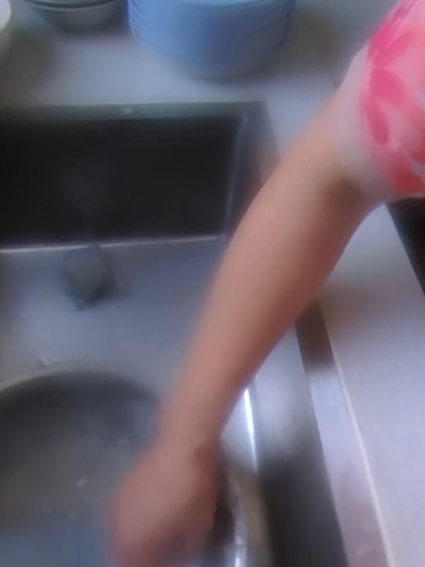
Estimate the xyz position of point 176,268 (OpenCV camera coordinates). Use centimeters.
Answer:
(-4.3, -1.9, 59.5)

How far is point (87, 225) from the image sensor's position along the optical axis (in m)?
0.625

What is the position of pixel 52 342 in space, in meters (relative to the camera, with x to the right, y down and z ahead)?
(-0.176, 0.064, 0.552)

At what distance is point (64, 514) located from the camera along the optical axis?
1.404 feet

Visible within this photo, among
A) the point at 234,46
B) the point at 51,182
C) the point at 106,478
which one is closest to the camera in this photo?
the point at 106,478

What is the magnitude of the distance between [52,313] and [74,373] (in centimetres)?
13.8

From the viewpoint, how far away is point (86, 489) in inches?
17.26

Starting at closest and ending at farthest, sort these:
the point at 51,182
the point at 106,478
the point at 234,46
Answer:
the point at 106,478 < the point at 234,46 < the point at 51,182

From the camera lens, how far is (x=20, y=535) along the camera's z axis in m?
0.406

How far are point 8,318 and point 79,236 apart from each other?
5.16 inches

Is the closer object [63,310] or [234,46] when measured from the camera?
[234,46]

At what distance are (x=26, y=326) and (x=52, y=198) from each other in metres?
0.151

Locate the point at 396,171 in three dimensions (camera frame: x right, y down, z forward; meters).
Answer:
(0.092, -0.056, 0.241)

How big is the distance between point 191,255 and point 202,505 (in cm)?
32.0

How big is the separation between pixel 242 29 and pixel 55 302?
1.186ft

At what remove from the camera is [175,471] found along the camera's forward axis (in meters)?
0.344

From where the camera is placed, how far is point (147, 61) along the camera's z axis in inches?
20.94

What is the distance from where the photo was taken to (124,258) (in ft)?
1.967

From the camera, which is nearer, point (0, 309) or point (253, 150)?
point (253, 150)

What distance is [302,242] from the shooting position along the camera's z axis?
11.53 inches

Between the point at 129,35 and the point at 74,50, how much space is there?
65 millimetres

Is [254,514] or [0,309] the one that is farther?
[0,309]

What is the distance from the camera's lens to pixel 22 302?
579mm
